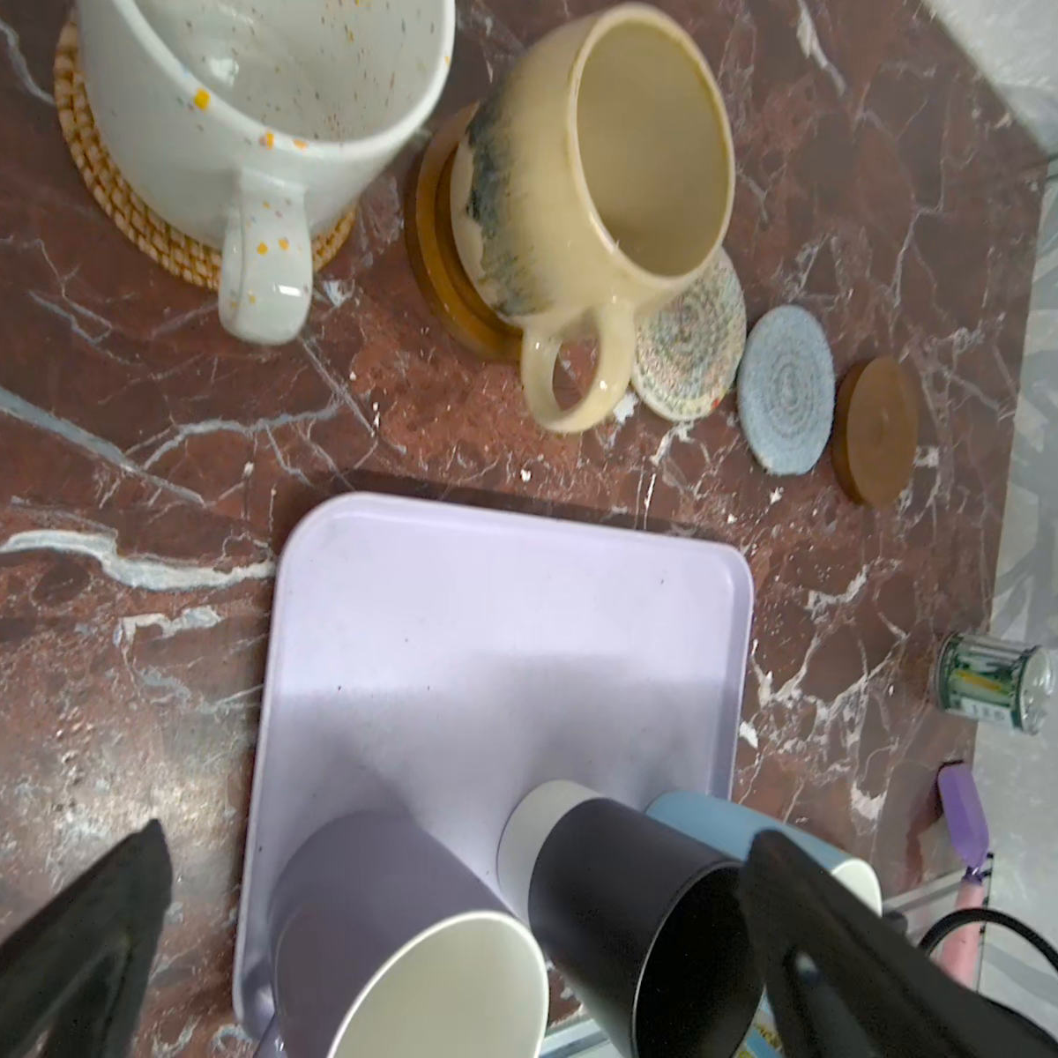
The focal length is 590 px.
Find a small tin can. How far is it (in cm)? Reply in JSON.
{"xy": [993, 681], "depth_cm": 52.7}
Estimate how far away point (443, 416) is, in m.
0.28
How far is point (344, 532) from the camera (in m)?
0.26
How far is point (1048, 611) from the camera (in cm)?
64.2
